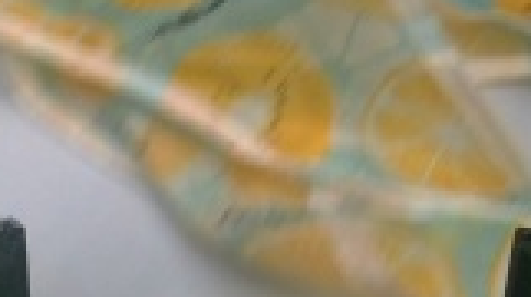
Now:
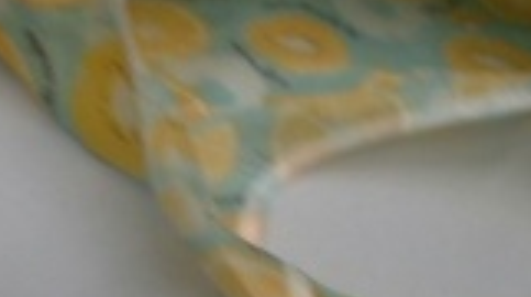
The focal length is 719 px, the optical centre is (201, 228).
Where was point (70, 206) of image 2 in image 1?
[68, 196]
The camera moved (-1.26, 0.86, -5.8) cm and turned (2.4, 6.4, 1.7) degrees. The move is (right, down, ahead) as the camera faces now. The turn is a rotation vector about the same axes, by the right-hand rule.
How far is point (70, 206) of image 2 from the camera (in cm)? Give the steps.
Match in image 1: (68, 196)
Lens distortion: small
Without the rotation = (68, 196) rotated by (-2.4, -6.4, -1.7) degrees = (-17, 231)
Shift in x = -17 - 70 = -87 px
Pixels from centre = -17 - 201 = -218 px
Depth = (focal length · move right - pixels from centre · move ahead) / shift = (719 · (-1.26) - (-218) · (-5.8)) / (-87) = (-905.94 - 1264.4) / (-87) = -2170.34 / (-87) = 24.9 cm
